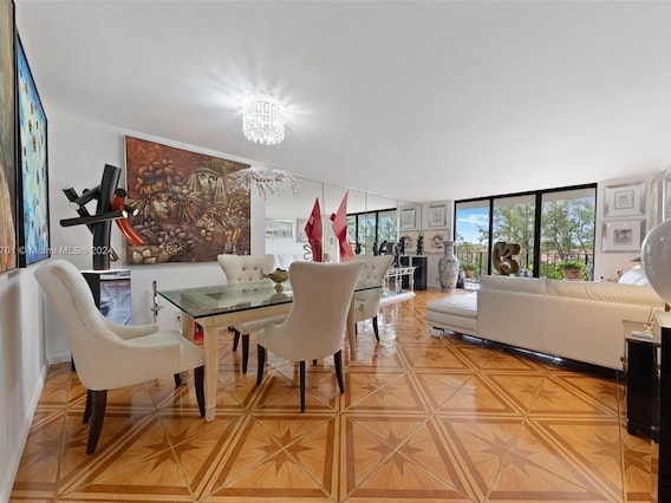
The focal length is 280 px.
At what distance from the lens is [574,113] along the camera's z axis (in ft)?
8.21

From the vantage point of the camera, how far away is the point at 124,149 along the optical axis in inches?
117

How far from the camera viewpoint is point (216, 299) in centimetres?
215

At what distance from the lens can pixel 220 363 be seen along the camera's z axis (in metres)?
2.62

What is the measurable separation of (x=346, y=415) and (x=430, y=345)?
5.30 feet

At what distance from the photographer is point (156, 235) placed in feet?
10.4

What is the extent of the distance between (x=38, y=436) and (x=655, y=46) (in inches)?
167

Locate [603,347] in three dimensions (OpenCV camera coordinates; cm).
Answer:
(215, 77, 222)

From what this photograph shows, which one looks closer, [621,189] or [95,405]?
[95,405]

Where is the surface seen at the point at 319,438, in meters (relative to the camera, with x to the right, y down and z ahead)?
(-0.09, 1.06, 1.59)

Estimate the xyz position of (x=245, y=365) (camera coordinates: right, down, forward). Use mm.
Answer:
(-762, 965, 2393)

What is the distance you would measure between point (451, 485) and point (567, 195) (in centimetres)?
641

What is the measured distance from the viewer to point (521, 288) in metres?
2.65

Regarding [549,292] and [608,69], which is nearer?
[608,69]

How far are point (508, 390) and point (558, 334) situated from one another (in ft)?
2.58

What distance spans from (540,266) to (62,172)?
25.6 ft

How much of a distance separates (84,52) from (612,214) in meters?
7.22

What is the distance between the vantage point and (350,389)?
215 cm

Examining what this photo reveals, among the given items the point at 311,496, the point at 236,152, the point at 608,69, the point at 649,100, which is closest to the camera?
the point at 311,496

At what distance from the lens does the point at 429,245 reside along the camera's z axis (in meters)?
7.36

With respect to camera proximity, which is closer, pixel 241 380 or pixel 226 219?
pixel 241 380

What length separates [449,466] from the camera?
1.38 metres

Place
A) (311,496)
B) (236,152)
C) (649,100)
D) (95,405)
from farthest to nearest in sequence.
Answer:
(236,152)
(649,100)
(95,405)
(311,496)
